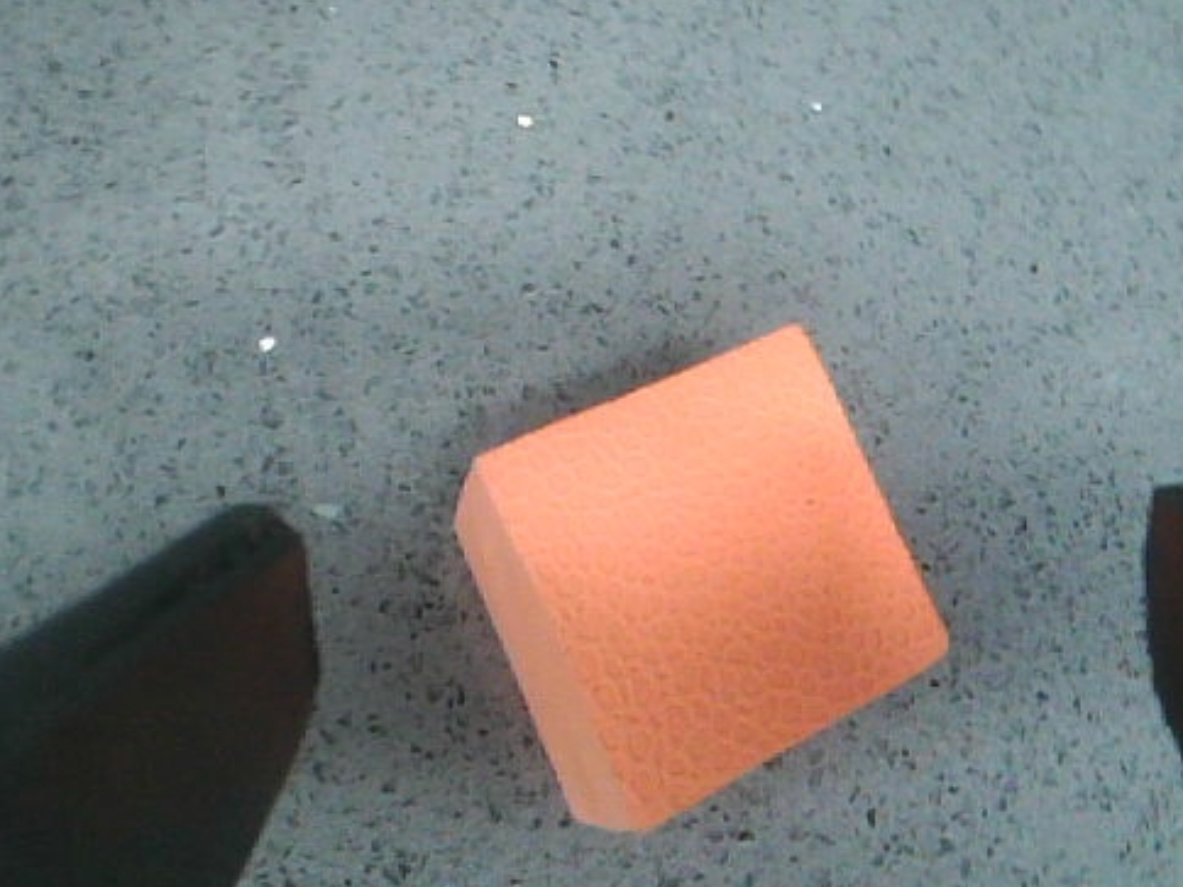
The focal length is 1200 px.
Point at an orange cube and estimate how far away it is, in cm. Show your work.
Location: (692, 565)
Opposite edges: (621, 399), (773, 754)
Size in the image = √((773 − 621)² + (754 − 399)²) = 386 px
Actual size ≈ 5.8 cm
Distance from the camera = focal length × actual size ÷ size in the image = 1200 × 5.8 ÷ 386 = 18.0 cm
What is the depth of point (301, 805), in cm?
21.4
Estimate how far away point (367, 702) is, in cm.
22.2
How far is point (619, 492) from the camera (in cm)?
18.5
